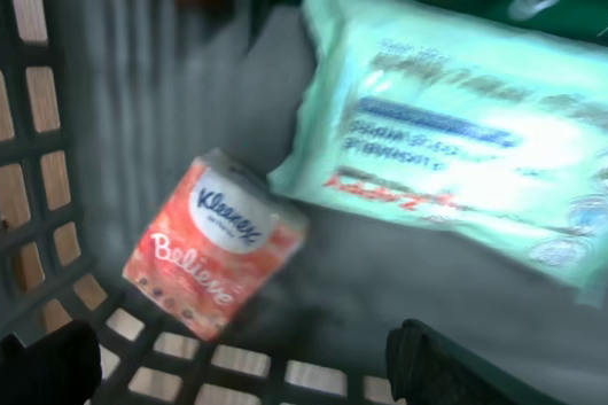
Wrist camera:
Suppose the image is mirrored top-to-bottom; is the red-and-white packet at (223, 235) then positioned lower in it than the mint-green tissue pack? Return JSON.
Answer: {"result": "no"}
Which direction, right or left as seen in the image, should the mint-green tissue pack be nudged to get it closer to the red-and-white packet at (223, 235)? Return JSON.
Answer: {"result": "left"}
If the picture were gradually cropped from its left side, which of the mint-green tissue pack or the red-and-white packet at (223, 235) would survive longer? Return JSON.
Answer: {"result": "the mint-green tissue pack"}
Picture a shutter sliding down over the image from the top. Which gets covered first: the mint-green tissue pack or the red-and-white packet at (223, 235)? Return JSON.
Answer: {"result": "the mint-green tissue pack"}
